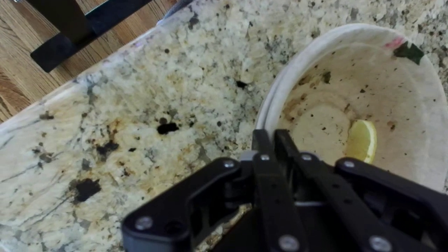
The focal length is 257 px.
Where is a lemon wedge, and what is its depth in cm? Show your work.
Location: (362, 140)
Edges: (348, 138), (376, 143)
Span in the image = √((376 − 348)² + (143 − 138)²) = 28 px
Real span ≈ 2.5 cm
Distance from the camera = focal length × real span ÷ span in the image = 257 × 2.5 ÷ 28 = 22.9 cm
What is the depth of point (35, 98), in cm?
99.9
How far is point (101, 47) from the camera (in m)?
1.046
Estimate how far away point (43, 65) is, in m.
0.919
